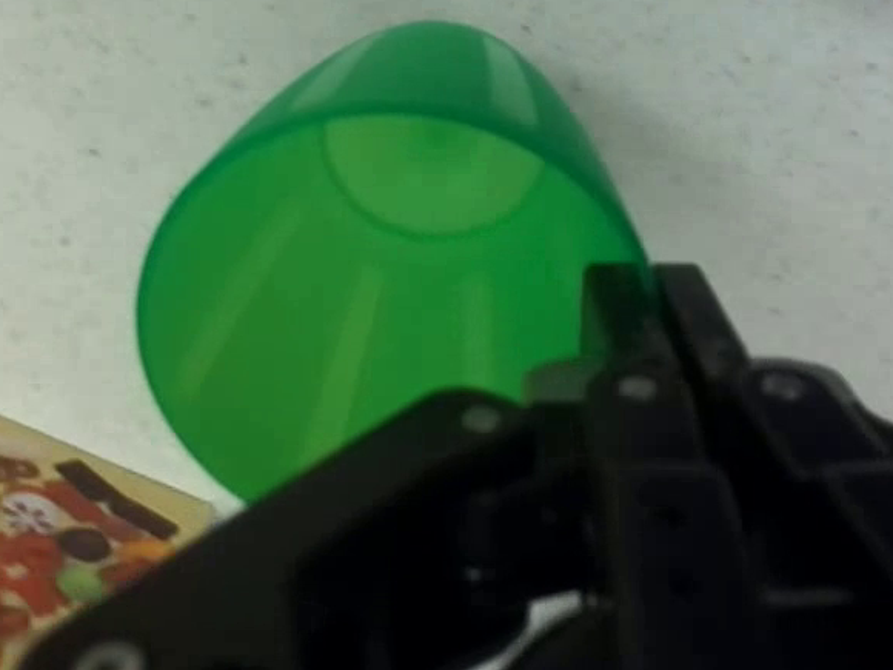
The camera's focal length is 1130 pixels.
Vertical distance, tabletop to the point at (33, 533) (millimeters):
40
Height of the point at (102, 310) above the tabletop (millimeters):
0
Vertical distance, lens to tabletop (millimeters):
262
